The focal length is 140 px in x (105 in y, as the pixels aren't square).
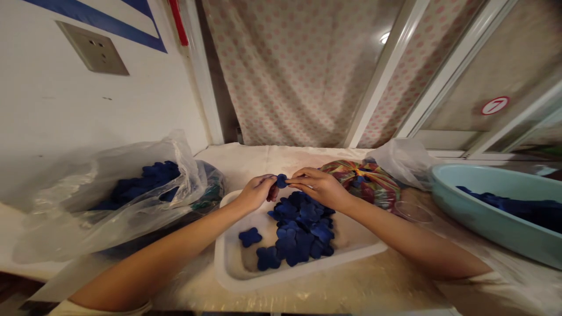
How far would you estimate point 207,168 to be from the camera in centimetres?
40.0

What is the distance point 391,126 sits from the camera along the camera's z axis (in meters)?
0.872

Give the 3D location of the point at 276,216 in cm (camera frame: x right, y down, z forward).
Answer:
(0.3, 17.8, 31.6)

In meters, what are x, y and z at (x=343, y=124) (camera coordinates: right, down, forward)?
(0.415, -0.274, 0.840)

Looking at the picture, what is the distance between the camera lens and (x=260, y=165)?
57.0 cm

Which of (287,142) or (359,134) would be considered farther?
(287,142)

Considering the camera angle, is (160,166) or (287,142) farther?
(287,142)

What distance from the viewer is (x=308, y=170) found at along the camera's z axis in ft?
0.846

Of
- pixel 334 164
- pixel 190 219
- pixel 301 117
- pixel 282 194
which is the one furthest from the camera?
pixel 301 117

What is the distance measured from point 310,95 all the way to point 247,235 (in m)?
0.833

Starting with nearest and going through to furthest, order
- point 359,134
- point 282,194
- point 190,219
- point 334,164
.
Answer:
point 190,219 → point 282,194 → point 334,164 → point 359,134

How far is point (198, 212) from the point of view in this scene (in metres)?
0.278

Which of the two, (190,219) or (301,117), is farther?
(301,117)

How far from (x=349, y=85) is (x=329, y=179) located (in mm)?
746

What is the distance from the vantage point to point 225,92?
2.391ft

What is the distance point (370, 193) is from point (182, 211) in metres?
0.418

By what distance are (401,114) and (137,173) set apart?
128.1 cm

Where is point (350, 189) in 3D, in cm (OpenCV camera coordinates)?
(20.1, 10.9, 36.6)

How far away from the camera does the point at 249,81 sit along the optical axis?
67.8 centimetres

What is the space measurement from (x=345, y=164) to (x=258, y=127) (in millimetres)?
594

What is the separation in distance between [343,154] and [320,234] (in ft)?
1.893

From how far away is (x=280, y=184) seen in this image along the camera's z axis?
26.3 cm

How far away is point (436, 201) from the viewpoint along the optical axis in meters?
0.387
